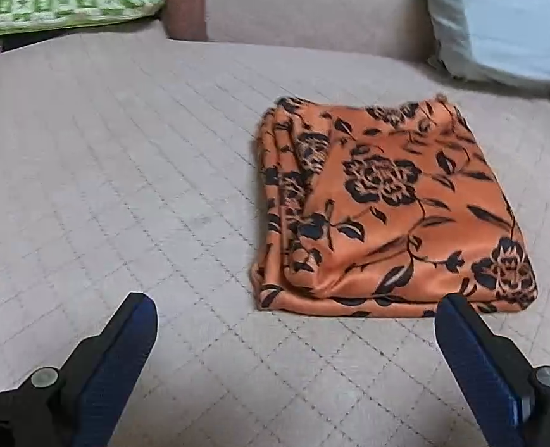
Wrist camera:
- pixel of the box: No box in view
- pink quilted bed position in the image: (x=74, y=200)
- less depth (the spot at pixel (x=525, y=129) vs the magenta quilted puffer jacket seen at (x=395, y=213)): Not in this picture
